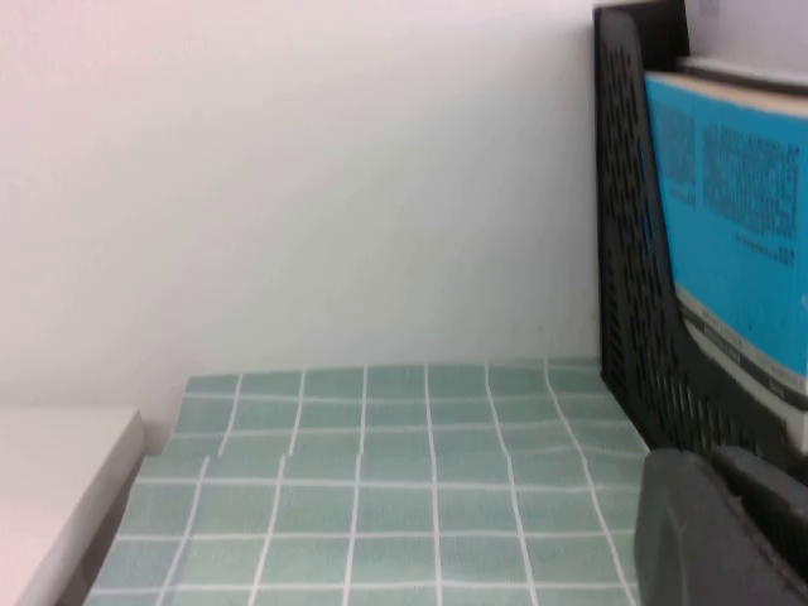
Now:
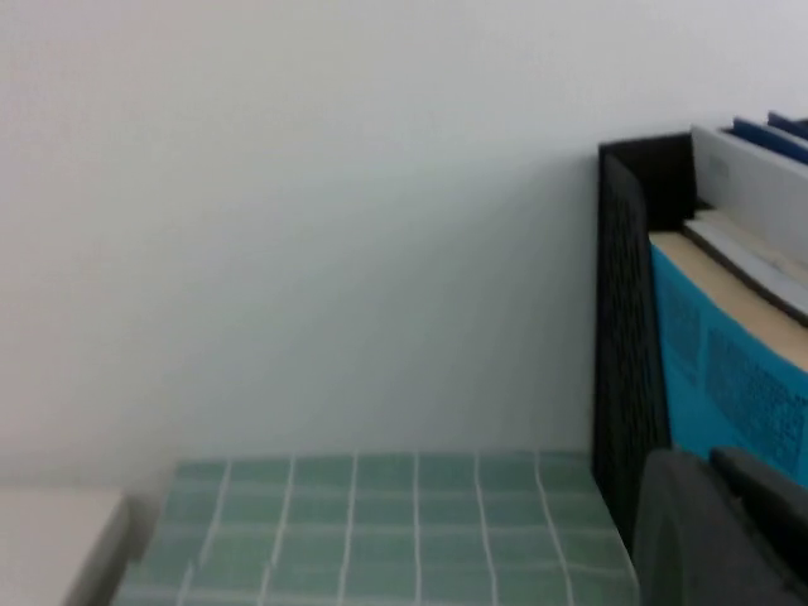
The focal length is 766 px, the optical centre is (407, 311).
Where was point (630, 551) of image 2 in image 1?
[644, 434]
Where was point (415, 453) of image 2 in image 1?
[425, 363]
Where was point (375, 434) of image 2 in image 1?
[385, 346]
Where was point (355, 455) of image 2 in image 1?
[365, 365]
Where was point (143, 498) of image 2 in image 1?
[156, 424]
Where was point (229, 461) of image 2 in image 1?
[240, 375]
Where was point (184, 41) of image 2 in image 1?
out of view
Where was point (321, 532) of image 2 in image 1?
[333, 431]
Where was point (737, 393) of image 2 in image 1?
[734, 180]
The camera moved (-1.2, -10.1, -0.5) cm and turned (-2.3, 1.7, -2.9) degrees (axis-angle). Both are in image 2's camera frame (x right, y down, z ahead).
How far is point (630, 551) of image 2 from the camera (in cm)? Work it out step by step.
Match in image 1: (644, 434)
Lens distortion: small
Corrected for the turn = (644, 434) rotated by (2.3, -1.7, 2.9) degrees = (612, 413)
Shift in y = 413 - 551 = -138 px
Pixels from centre = 413 - 311 = 102 px
Depth = (focal length · move down - pixels from centre · move ahead) / shift = (766 · (-10.1) - 102 · (-0.5)) / (-138) = (-7736.6 - (-51)) / (-138) = -7685.6 / (-138) = 55.7 cm
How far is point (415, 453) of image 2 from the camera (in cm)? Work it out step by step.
Match in image 1: (425, 363)
Lens distortion: small
Corrected for the turn = (425, 363) rotated by (2.3, -1.7, 2.9) degrees = (400, 332)
Shift in y = 332 - 453 = -121 px
Pixels from centre = 332 - 311 = 21 px
Depth = (focal length · move down - pixels from centre · move ahead) / shift = (766 · (-10.1) - 21 · (-0.5)) / (-121) = (-7736.6 - (-10.5)) / (-121) = -7726.1 / (-121) = 63.9 cm
